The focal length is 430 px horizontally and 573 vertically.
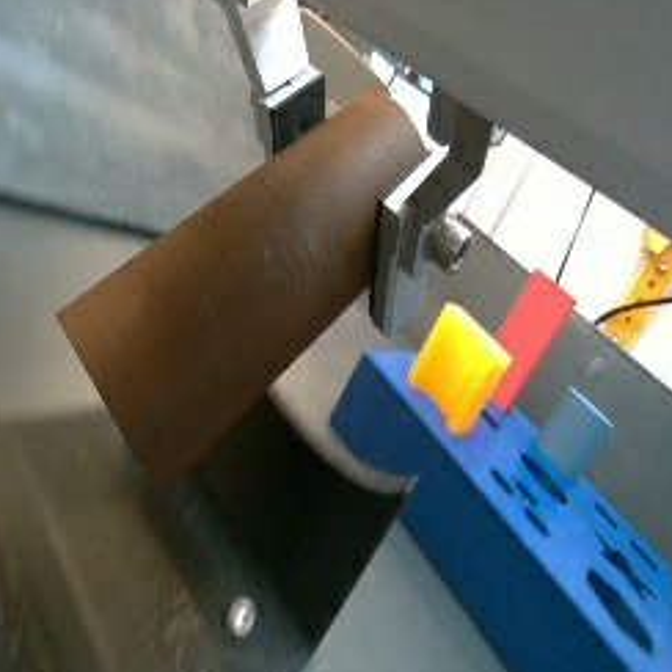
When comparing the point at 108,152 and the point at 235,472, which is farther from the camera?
the point at 108,152

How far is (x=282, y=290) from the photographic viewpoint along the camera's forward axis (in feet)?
0.346

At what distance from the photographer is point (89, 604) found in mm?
132

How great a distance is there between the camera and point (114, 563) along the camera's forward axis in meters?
0.146

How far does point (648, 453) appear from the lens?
0.472m

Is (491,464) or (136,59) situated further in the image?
(136,59)

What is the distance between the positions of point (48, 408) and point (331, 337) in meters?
0.288

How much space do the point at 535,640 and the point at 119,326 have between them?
0.248m

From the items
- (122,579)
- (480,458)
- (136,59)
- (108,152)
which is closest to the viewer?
(122,579)

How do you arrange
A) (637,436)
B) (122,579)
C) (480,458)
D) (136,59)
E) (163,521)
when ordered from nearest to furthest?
(122,579) → (163,521) → (480,458) → (136,59) → (637,436)

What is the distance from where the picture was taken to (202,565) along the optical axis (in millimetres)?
166

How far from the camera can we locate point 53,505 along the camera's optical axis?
0.481ft

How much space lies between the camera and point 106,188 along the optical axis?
0.318 metres

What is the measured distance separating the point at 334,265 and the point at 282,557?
0.106m

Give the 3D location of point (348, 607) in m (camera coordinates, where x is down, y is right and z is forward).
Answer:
(0.098, 0.006, 0.206)

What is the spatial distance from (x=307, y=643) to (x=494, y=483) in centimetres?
15.5

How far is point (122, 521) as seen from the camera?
0.158 meters

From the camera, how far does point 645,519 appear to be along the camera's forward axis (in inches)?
18.25

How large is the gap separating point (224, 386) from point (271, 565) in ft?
0.332

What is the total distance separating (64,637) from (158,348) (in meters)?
0.081

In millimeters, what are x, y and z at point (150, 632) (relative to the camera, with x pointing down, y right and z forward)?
(73, -61, 138)

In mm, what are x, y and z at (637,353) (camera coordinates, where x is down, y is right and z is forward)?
(17, 370, 534)

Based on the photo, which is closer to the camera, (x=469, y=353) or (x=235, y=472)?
(x=235, y=472)
